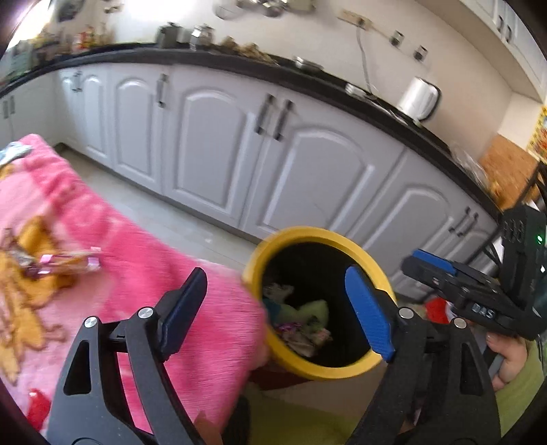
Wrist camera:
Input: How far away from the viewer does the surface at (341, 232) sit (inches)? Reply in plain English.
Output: Somewhere near 29.9 inches.
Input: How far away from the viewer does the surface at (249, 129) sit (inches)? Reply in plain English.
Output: Somewhere near 24.1 inches.
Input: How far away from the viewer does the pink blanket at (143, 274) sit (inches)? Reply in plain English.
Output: Somewhere near 7.1 inches.
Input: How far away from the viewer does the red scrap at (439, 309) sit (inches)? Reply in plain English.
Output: Somewhere near 27.2 inches.
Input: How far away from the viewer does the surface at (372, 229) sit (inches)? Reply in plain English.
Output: Somewhere near 28.0 inches.
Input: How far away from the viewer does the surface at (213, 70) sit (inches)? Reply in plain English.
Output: Somewhere near 20.1 inches.
